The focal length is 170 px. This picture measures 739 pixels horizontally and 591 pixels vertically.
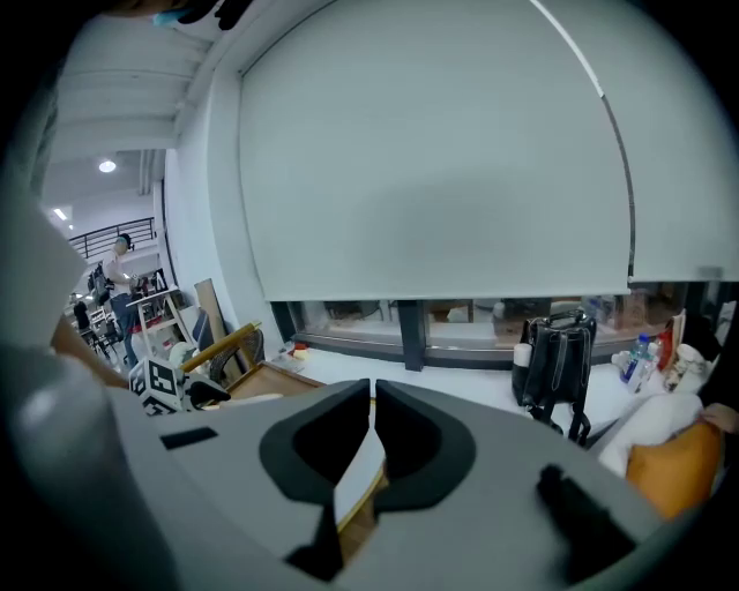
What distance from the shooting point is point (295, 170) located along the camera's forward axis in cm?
64.1

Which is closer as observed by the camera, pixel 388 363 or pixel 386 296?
pixel 386 296

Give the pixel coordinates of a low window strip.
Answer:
[462, 313]

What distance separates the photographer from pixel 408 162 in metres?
0.466

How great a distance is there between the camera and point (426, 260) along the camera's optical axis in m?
0.546

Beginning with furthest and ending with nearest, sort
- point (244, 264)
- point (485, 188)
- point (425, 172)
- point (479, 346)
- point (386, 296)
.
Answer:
point (244, 264)
point (479, 346)
point (386, 296)
point (425, 172)
point (485, 188)

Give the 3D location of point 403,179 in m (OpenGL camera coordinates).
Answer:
(0.096, 0.369, -0.492)

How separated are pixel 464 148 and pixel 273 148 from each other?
87.5 centimetres

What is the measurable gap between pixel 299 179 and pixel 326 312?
1.058 meters

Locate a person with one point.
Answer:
(114,260)

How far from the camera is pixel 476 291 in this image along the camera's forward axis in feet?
1.666

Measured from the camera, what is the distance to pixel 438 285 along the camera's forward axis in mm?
556

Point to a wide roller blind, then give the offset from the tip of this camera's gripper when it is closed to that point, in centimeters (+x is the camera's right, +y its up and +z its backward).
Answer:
(439, 174), offset (20.5, 41.4, -33.8)

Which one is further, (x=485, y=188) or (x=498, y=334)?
(x=498, y=334)

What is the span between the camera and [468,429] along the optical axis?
5.0cm

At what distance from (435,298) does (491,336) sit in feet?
1.643

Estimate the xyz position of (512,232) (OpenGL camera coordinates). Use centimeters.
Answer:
(40.1, 18.1, -41.1)

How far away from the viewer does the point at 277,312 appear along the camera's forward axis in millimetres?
1123

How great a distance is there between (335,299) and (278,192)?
1.963 feet

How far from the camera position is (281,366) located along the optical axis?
95.7 centimetres
